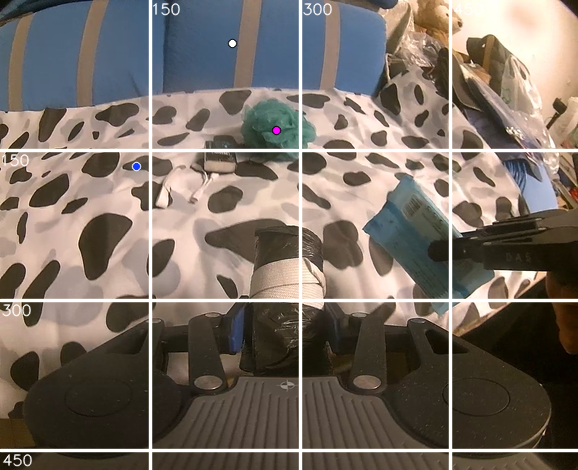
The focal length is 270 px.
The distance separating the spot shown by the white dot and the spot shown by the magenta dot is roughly 314 mm.
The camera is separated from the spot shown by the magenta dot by 411 mm.
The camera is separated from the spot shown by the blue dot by 376 mm.
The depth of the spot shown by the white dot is 494 mm.
